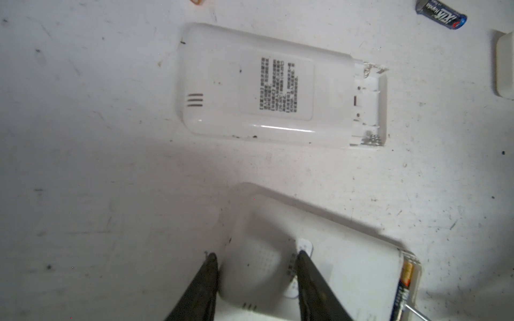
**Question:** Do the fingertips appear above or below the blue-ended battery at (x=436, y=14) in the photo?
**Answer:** below

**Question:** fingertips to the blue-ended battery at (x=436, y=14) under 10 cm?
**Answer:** no

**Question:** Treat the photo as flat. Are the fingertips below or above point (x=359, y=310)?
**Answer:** above

